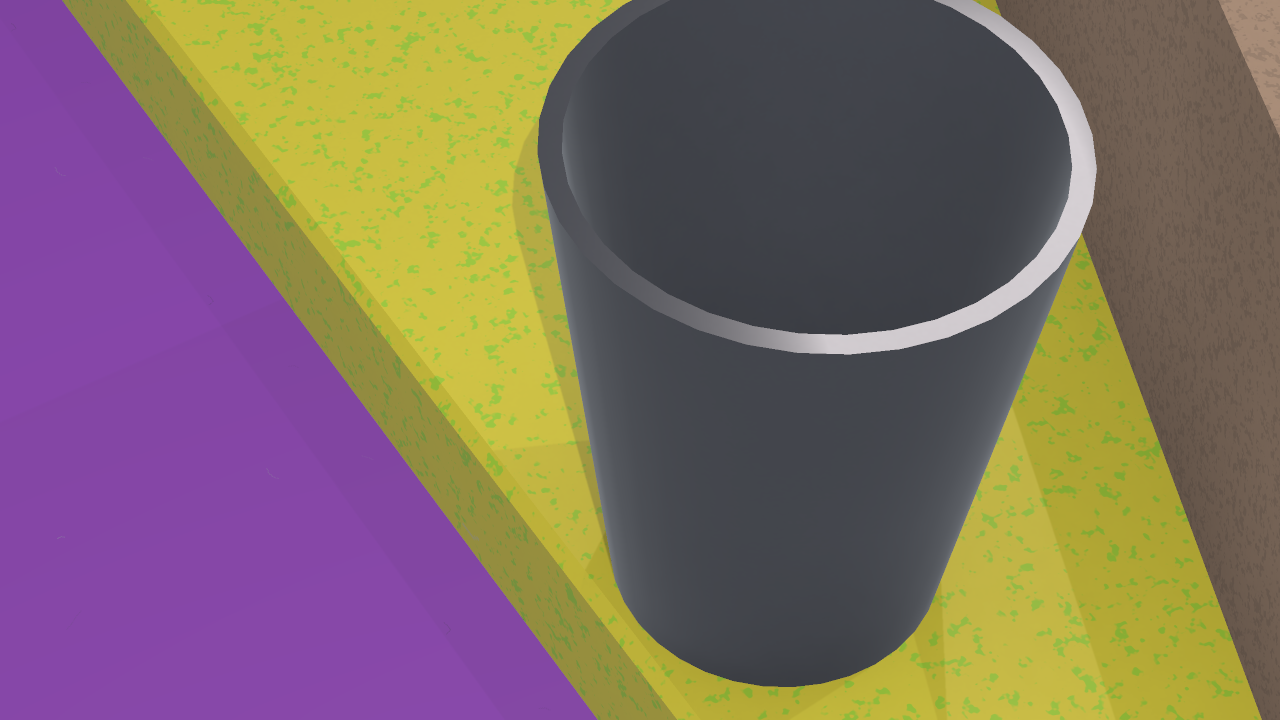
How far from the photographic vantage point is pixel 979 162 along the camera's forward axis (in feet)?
1.206

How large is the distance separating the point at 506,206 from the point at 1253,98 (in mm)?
133

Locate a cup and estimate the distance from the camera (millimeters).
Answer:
[802, 226], 390 millimeters

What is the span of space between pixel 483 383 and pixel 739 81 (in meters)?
0.076

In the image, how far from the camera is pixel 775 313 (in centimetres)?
40.1

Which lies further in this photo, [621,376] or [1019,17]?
[1019,17]

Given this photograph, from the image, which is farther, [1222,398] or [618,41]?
[1222,398]

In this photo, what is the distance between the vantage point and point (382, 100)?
464 millimetres

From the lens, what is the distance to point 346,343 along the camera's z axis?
1.480ft

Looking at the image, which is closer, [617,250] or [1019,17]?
[617,250]

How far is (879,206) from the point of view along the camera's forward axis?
38.4cm

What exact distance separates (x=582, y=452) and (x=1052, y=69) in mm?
102

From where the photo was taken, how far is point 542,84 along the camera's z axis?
1.534 ft

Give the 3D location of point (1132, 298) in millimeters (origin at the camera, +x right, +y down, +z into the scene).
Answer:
(75, -9, 425)

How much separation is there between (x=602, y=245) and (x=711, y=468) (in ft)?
0.111

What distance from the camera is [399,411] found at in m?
0.441

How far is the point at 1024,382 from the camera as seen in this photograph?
42.7 cm

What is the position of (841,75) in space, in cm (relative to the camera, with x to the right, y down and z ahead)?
(2.7, -3.8, 37.2)
